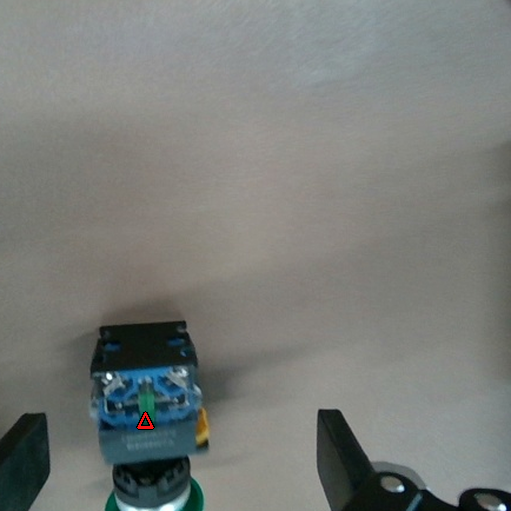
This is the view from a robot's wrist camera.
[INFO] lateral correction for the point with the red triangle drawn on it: Left.
